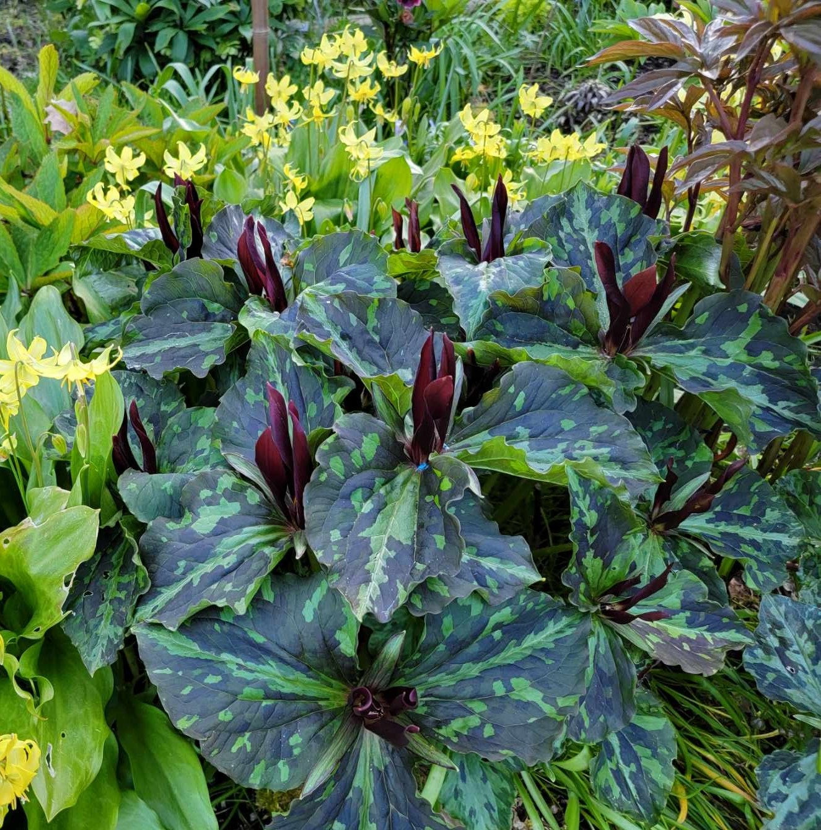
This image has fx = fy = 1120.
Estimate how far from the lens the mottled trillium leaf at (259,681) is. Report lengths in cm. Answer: 49.6
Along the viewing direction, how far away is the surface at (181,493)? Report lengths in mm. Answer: 534
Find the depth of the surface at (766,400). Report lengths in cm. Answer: 55.5
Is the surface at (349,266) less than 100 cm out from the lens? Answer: yes
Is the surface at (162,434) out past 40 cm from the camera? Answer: yes
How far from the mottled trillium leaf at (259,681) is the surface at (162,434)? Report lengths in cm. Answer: 15.3
